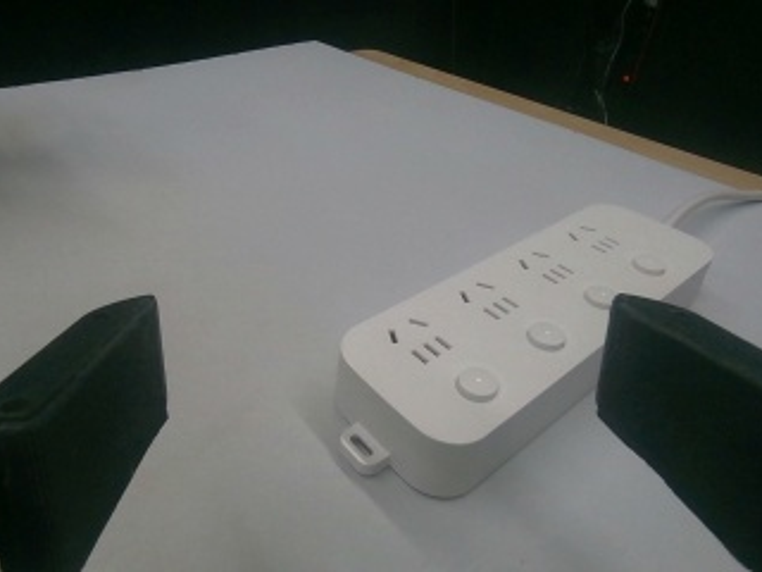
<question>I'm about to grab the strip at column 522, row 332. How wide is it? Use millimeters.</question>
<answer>70 mm</answer>
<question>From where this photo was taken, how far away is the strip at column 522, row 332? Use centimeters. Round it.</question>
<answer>21 cm</answer>
